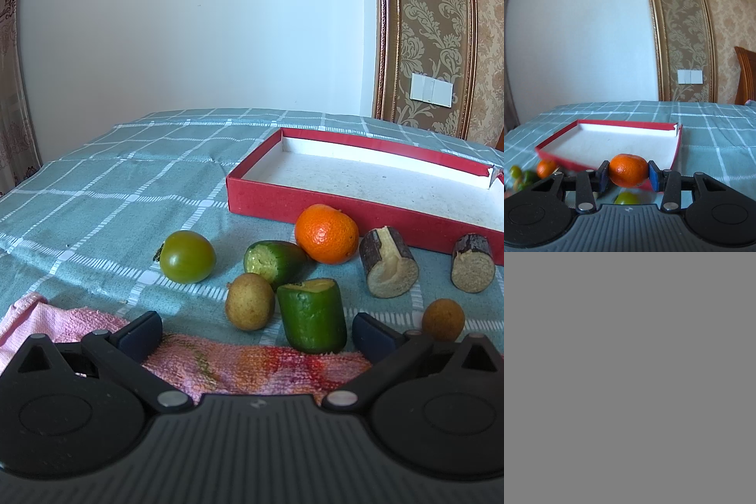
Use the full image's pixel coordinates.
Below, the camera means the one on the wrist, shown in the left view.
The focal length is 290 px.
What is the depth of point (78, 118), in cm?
80.3
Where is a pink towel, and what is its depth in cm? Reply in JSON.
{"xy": [227, 364], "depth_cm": 11.9}
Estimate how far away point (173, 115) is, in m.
0.655
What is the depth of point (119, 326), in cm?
13.9
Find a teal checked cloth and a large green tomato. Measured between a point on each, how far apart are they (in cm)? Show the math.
Teal checked cloth: pixel (110, 202), depth ≈ 28.0 cm
Large green tomato: pixel (187, 256), depth ≈ 16.9 cm
Offset in the image plane ≈ 12.7 cm
Depth offset = 28.0 - 16.9 = 11.1 cm
Straight-line distance = √(offset in the image plane² + depth offset²) = √(12.7² + 11.1²) = 16.9 cm
